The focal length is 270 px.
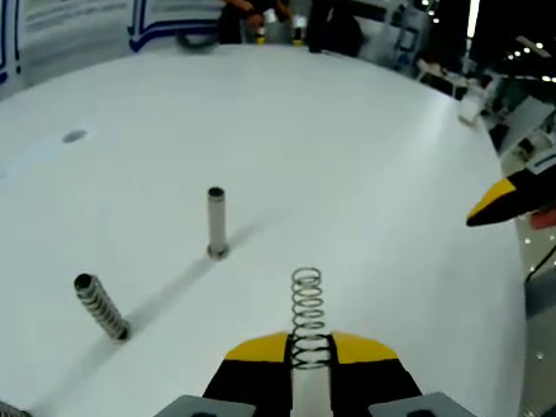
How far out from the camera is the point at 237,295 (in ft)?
0.58

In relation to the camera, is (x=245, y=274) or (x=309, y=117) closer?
(x=245, y=274)

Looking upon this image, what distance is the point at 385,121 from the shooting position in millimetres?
519

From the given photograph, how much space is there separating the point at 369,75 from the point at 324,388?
1.14 meters

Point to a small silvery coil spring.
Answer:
(307, 306)

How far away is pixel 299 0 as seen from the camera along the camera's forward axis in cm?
262.5

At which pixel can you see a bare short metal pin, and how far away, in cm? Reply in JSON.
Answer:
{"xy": [218, 222], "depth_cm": 17.6}

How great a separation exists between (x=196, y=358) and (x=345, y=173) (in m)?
0.26

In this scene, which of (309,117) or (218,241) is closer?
(218,241)

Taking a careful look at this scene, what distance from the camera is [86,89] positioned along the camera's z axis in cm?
46.5

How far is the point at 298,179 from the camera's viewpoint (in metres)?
0.29

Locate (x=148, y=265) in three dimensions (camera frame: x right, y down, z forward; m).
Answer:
(-0.097, 0.042, 0.181)

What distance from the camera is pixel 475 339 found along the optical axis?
15.8 cm

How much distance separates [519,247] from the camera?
0.846 ft

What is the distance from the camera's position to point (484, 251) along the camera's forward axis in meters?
0.24

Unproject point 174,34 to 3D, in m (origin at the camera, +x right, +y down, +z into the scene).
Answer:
(-0.914, -1.450, 1.808)

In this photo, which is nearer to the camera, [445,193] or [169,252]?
[169,252]

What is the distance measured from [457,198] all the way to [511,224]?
109 millimetres

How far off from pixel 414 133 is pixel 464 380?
488mm
